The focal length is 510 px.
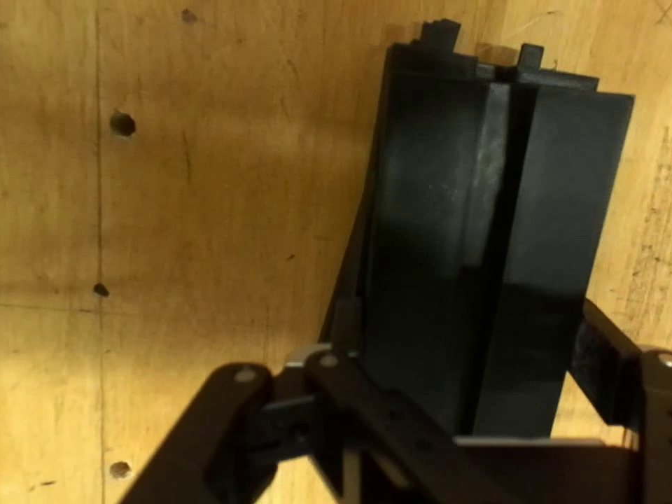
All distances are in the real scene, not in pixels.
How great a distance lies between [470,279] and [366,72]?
0.103 m

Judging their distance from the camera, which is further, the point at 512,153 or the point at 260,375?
the point at 512,153

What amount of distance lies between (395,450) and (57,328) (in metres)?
0.197

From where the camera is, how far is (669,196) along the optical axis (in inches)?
8.67

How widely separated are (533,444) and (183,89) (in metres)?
0.179

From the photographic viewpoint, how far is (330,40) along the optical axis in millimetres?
202

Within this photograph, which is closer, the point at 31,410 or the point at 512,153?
the point at 512,153

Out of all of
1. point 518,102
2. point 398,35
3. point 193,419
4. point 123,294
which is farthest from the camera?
point 123,294

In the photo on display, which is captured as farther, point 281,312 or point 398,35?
point 281,312

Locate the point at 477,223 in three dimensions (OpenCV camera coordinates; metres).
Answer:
(0.039, -0.008, 0.141)

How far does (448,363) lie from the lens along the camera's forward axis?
6.03 inches

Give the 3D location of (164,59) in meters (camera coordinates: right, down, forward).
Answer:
(-0.066, -0.074, 0.203)

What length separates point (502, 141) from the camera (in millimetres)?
134

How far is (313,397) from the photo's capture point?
0.114 m

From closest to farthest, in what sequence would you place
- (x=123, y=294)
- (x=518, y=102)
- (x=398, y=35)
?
(x=518, y=102)
(x=398, y=35)
(x=123, y=294)

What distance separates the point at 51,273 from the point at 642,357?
22.1cm

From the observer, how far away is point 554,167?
13.3 centimetres

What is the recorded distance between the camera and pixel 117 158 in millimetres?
213

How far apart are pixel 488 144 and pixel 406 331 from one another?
5.7 cm

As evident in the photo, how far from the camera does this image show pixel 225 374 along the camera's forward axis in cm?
11.5

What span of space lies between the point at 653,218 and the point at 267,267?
0.571 ft

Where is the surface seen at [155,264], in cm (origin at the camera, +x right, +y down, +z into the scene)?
(-7.7, 0.6, 22.5)

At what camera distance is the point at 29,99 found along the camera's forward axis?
206 mm
